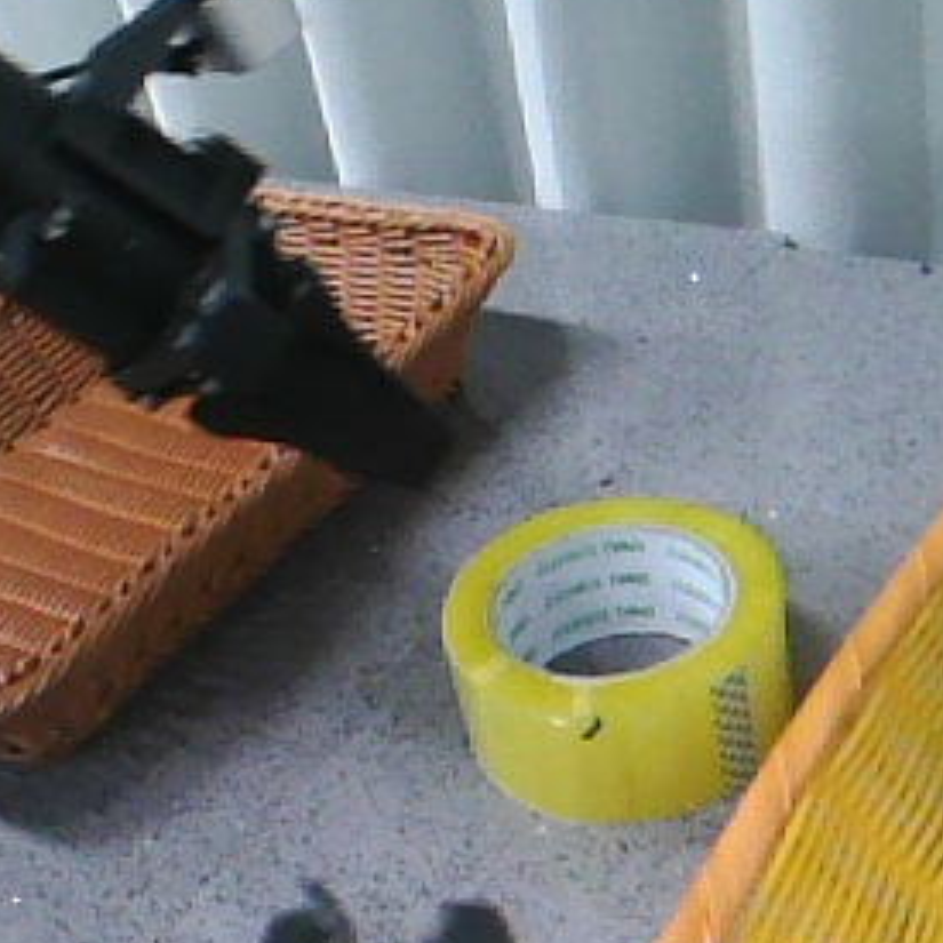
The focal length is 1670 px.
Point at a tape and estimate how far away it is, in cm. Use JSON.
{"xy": [581, 588], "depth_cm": 59.5}
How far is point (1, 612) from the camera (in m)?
0.68
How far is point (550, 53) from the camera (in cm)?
82.5
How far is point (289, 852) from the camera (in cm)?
55.6
